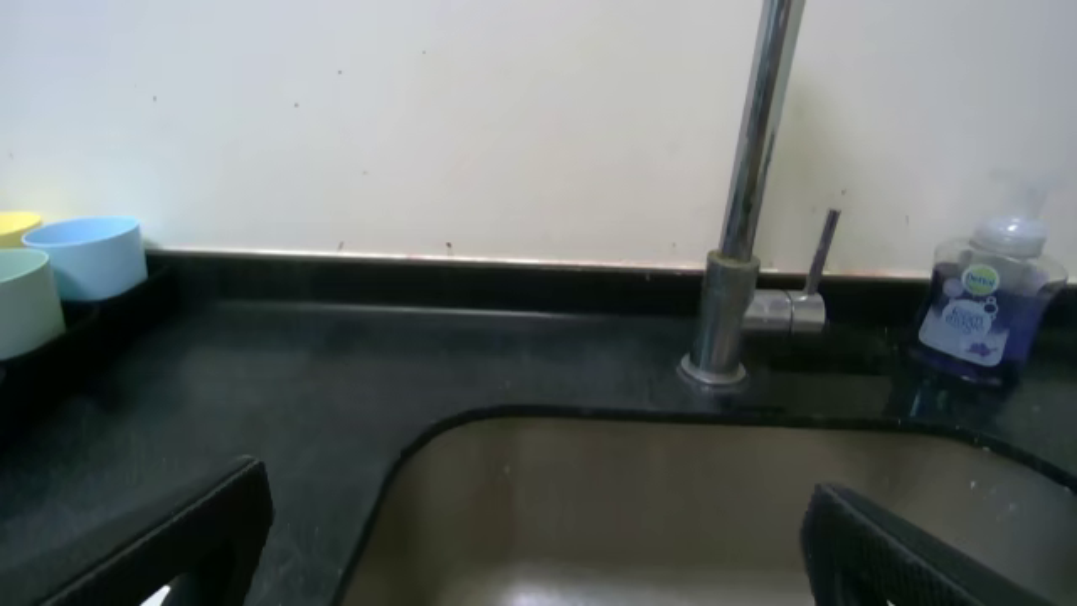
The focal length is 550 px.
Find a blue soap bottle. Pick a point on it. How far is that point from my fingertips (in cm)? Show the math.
Where the fingertips would meet: pixel (538, 503), depth: about 9.7 cm
Blue soap bottle: pixel (997, 280), depth: about 41.5 cm
Forward = object depth - fingertip depth = 41.5 - 9.7 = 31.8 cm
Right of the fingertips: about 35.0 cm
Down from the fingertips: about -5.6 cm
Total distance = sqrt(forward^2 + right^2 + down^2) = sqrt(31.8^2 + 35.0^2 + (-5.6)^2) = 47.6 cm
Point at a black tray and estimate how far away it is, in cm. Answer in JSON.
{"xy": [42, 376], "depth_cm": 36.9}
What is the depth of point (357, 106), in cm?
45.1
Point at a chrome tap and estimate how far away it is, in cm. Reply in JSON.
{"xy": [737, 308], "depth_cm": 39.5}
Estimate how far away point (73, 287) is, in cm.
42.9
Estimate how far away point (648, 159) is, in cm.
46.6
